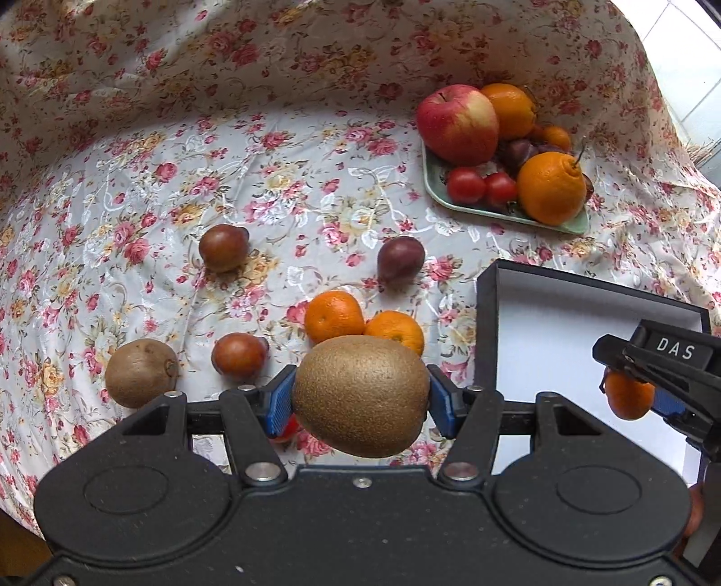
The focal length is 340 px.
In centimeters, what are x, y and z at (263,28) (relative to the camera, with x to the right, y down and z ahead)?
(-9.4, -24.9, 23.3)

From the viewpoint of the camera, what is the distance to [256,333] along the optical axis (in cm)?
23.2

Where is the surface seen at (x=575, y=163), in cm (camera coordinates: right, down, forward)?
(18.0, -11.1, 23.0)

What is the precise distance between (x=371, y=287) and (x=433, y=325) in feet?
0.177

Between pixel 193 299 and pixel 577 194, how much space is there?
1.070ft

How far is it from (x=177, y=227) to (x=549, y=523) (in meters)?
0.298

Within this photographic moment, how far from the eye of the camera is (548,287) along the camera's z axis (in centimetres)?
24.8

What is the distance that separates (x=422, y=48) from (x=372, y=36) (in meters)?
0.049

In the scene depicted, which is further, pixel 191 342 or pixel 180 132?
pixel 180 132

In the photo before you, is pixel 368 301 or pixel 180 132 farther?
pixel 180 132

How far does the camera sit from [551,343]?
24.7 cm

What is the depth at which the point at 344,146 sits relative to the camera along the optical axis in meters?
0.291

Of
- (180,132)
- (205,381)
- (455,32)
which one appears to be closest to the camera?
(205,381)

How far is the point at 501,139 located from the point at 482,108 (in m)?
0.071

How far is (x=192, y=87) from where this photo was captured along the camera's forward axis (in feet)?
0.934

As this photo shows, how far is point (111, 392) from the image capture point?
16.7 cm

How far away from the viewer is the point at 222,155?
0.914 ft

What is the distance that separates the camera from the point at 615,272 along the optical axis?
0.924ft

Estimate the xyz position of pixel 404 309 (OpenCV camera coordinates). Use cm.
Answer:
(3.0, 1.1, 24.9)

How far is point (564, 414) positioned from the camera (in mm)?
80

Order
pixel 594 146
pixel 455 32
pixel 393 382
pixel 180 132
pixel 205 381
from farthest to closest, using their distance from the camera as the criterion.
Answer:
pixel 594 146
pixel 180 132
pixel 455 32
pixel 205 381
pixel 393 382

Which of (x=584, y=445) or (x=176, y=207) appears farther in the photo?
(x=176, y=207)

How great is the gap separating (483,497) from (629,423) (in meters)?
0.305
